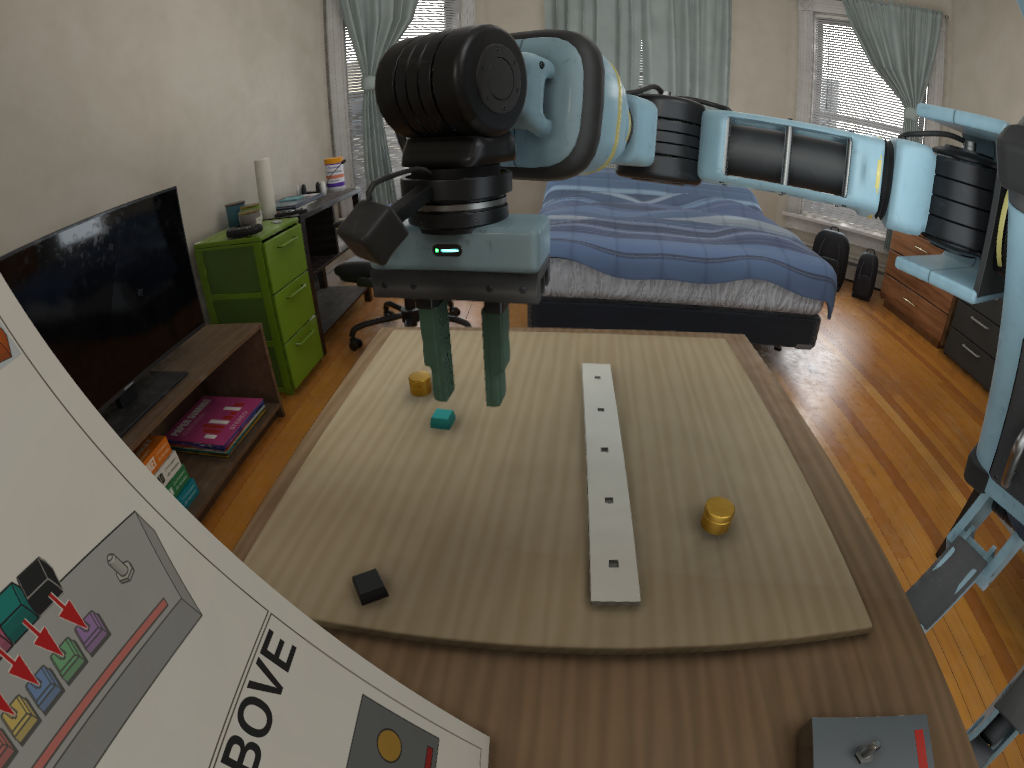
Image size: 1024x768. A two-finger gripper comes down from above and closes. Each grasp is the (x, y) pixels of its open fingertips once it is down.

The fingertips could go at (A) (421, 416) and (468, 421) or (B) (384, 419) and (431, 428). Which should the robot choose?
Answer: A

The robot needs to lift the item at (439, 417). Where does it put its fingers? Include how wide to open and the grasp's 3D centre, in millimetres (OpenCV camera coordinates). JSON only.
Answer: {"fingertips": [[435, 443], [444, 403]], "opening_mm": 64, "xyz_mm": [-64, 34, 452]}

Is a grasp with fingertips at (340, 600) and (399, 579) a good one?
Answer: Yes

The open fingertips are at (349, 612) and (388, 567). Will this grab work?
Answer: Yes

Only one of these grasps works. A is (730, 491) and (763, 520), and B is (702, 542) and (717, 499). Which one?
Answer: B

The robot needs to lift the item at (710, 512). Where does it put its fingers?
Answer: [[687, 513], [744, 530]]

